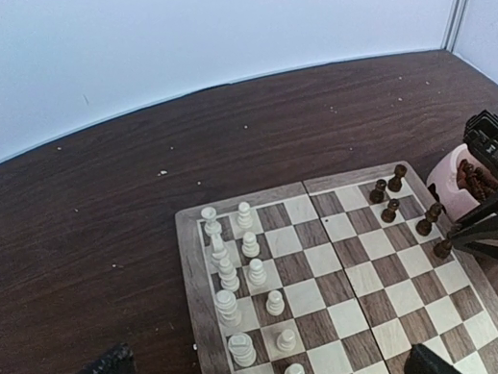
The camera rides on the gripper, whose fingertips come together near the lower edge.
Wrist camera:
* **gripper tip distance to the board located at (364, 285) (inches):** 8.1
